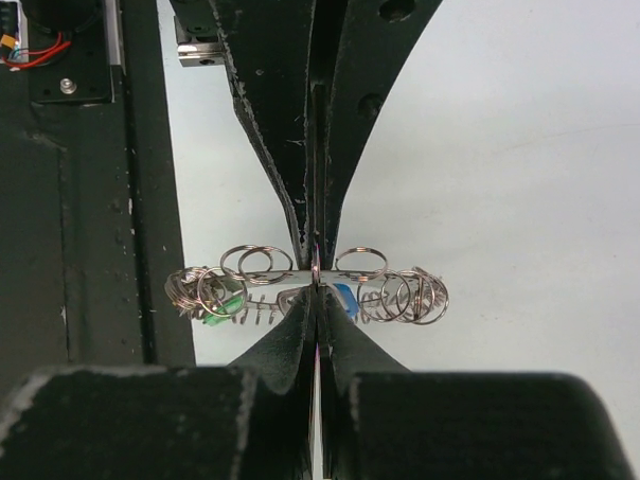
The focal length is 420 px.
1. Compute the depth of the spot at pixel column 561, row 14 in camera coordinates. (Unit: cm)
53.8
2. Compute the depth of the spot at pixel column 326, row 153 in camera coordinates. (Unit: cm)
13.1
3. Compute the depth of the spot at pixel column 490, row 63 in camera coordinates. (Unit: cm)
49.9
4. Compute the depth of the spot at pixel column 200, row 198 in camera coordinates. (Unit: cm)
40.1
5. Compute the depth of the spot at pixel column 551, row 117 in camera coordinates. (Unit: cm)
49.6
6. Compute the depth of the spot at pixel column 280, row 279 in camera coordinates. (Unit: cm)
17.1
